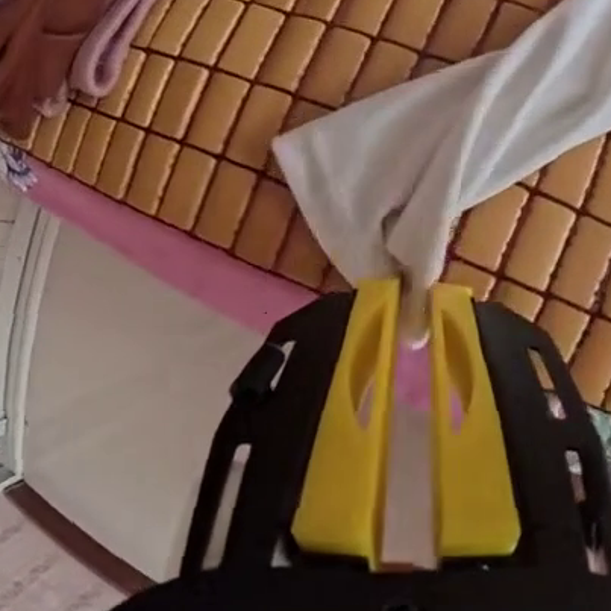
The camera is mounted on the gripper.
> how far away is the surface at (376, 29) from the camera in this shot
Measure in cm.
Approx. 18.0 cm
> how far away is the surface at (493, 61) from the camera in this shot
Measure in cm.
Approx. 15.5 cm
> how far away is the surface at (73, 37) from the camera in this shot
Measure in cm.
Approx. 19.5 cm
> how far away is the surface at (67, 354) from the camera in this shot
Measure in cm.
Approx. 105.5 cm
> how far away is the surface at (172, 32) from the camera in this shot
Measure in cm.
Approx. 21.2 cm
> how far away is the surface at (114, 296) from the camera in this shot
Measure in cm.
Approx. 97.5 cm
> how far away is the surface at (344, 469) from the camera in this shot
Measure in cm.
Approx. 7.3 cm
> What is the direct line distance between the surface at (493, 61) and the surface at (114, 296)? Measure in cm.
Approx. 98.0 cm
